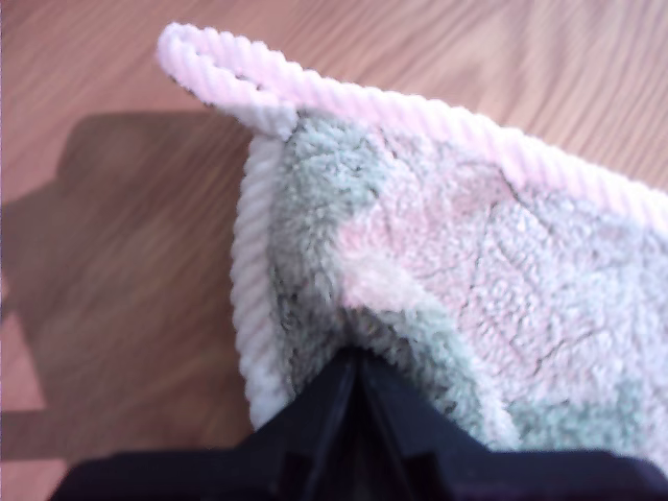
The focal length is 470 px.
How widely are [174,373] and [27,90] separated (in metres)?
0.096

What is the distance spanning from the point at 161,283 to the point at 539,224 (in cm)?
10.9

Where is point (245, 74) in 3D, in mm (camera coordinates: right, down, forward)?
(-27, -51, 132)

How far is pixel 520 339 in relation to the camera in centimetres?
13.2

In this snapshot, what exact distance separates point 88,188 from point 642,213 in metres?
0.160

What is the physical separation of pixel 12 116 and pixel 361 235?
0.363 ft

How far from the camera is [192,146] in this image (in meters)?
0.141

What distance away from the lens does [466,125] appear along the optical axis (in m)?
0.136

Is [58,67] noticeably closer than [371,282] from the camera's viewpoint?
No

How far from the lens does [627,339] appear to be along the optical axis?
0.132 meters

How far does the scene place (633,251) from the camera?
0.135 metres

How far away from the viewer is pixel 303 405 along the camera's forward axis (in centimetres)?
9.6

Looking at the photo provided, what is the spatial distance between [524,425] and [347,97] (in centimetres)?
10.2

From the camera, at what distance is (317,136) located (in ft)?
0.432

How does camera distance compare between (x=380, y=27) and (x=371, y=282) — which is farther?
(x=380, y=27)

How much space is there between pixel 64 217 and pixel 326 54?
3.61 inches

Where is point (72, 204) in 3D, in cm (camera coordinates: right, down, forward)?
(-7.8, -1.5, 13.8)

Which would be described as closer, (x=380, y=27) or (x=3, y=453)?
(x=3, y=453)

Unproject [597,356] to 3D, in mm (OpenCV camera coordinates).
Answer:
(71, 28, 131)

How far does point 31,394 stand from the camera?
129 mm

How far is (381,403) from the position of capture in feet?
0.314
